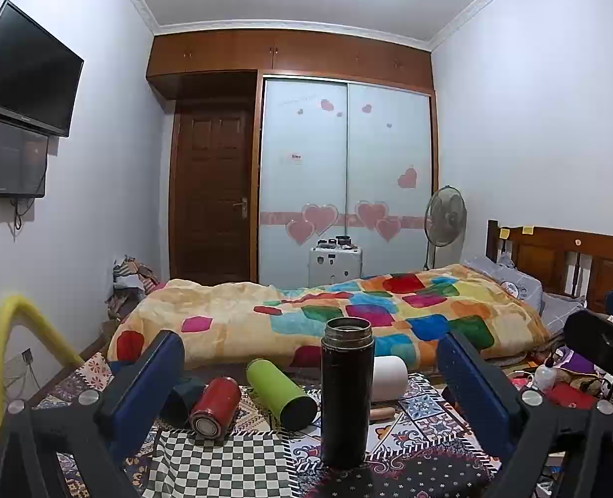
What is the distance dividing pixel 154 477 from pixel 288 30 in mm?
2864

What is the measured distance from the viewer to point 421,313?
1047mm

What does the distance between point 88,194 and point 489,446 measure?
2022mm

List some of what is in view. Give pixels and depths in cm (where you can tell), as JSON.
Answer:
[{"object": "dark teal cup", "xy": [185, 397], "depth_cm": 40.2}, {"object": "patchwork blanket", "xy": [361, 318]}, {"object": "green cup", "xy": [281, 395], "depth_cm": 43.1}, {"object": "red cup", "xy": [216, 406], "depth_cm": 39.3}, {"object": "patchwork table cloth", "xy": [222, 486], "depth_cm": 28.1}, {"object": "tall black flask cup", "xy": [346, 392], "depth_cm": 31.7}]

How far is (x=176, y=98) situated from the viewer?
2665 millimetres

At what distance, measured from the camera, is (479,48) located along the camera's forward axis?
5.153 feet

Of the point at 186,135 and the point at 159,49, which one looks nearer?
the point at 159,49

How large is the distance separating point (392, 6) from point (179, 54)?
5.925 ft

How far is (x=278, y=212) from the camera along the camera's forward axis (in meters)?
2.372

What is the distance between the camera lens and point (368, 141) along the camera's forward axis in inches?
92.78

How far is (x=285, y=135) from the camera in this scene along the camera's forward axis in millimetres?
2303

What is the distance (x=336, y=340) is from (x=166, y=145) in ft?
10.093

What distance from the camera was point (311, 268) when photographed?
6.808ft

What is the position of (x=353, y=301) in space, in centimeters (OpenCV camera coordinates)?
(17.6, 19.5, 111.9)

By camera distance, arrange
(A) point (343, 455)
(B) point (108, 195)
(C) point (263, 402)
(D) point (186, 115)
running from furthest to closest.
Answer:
(D) point (186, 115)
(B) point (108, 195)
(C) point (263, 402)
(A) point (343, 455)

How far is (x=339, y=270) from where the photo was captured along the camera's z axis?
6.747ft

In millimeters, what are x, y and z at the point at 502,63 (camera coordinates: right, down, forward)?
(1249, -1186, 1368)
